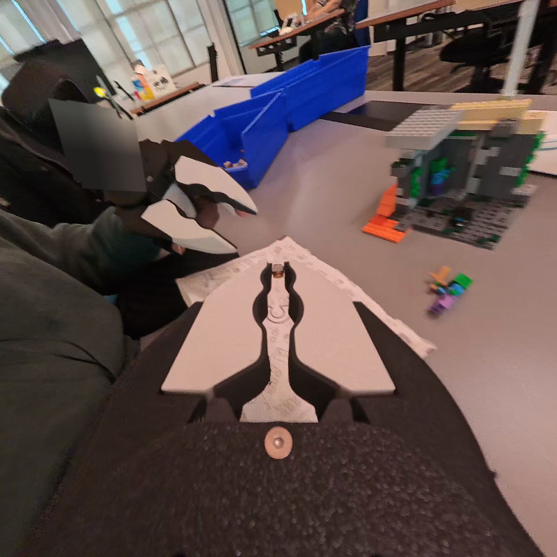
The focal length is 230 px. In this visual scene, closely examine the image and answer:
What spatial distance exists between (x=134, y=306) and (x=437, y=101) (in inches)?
28.38

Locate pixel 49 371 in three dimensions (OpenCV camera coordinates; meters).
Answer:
(-0.186, 0.075, 0.190)

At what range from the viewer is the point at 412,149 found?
24.7 centimetres

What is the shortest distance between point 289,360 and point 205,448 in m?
0.034

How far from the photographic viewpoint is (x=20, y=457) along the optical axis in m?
0.151

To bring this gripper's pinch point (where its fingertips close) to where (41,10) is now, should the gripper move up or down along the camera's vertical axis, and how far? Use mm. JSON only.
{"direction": "up", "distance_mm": 4740}

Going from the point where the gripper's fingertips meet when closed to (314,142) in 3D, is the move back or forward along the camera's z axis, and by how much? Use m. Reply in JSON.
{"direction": "forward", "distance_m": 0.414}

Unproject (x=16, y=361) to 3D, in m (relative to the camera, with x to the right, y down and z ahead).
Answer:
(-0.201, 0.063, 0.180)

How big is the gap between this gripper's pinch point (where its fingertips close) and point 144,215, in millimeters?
151

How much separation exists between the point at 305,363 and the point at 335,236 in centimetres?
26.9

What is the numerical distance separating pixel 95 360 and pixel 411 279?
0.317 metres

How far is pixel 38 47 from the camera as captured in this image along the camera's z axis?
3.622 meters

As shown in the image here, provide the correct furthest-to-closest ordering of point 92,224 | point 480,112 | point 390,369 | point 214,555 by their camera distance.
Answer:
point 92,224, point 480,112, point 390,369, point 214,555

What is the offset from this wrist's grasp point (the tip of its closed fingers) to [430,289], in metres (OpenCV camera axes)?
(0.148, 0.019, 0.083)

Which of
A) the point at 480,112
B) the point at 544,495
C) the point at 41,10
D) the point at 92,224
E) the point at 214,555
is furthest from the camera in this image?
the point at 41,10

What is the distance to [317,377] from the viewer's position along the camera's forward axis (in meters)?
0.067

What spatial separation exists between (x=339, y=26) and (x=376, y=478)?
427.0 centimetres

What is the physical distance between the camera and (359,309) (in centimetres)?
9.2

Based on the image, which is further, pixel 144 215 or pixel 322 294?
pixel 144 215

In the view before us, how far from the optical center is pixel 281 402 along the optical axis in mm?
183

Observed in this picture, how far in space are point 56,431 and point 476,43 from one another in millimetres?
2478

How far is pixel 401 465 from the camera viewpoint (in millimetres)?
46

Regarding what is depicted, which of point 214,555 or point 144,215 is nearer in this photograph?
point 214,555

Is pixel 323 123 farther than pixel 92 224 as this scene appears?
Yes

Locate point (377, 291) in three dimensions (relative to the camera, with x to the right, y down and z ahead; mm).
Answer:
(103, 13, 242)

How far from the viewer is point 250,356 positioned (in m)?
0.072

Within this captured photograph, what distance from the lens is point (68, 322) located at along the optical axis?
0.229m
